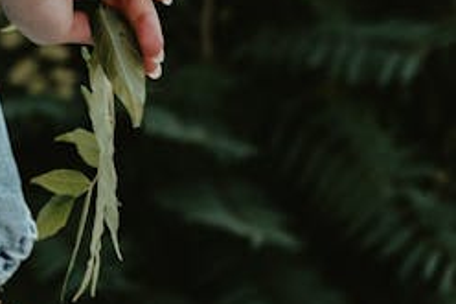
length estimate for the green plant sprig near 96,148 - 0.20 meters
depth of the green plant sprig near 96,148 - 1.54 meters
